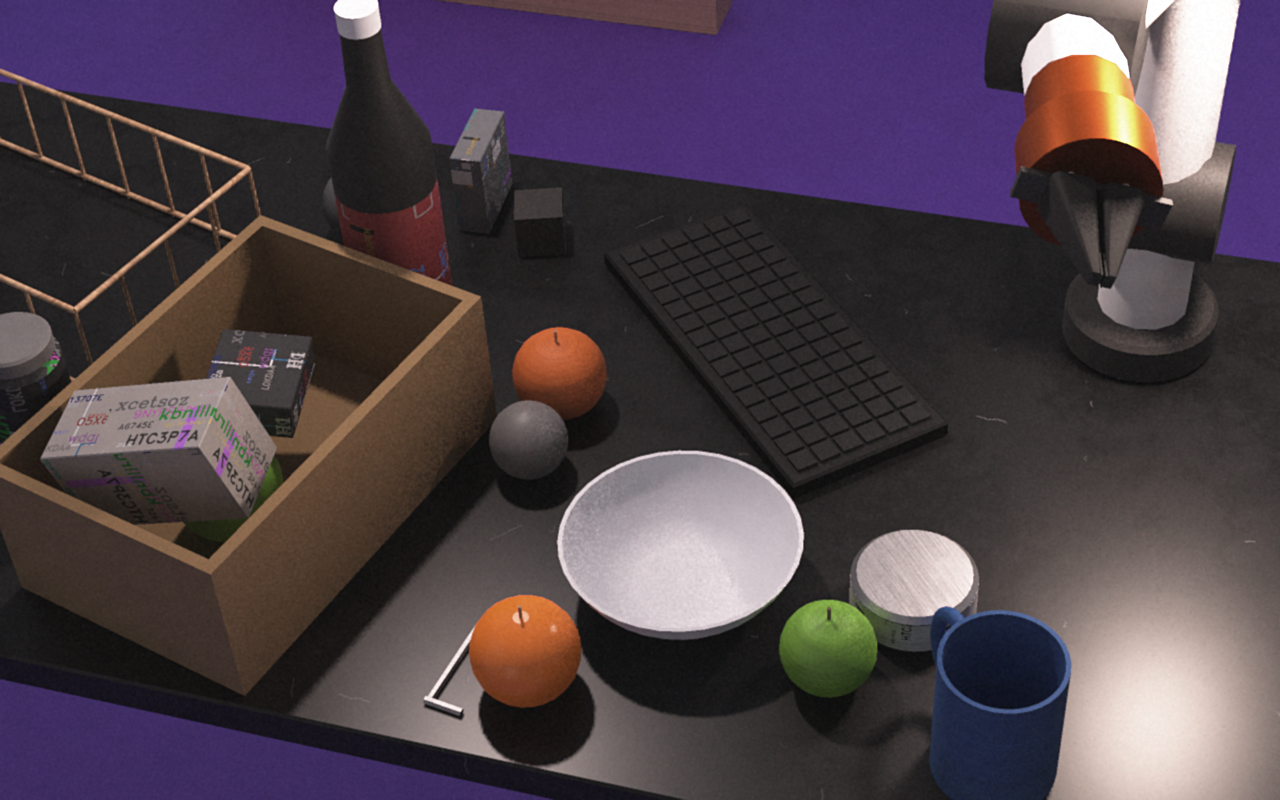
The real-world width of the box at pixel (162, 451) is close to 0.1 metres.
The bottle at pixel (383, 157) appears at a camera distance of 1.5 metres.
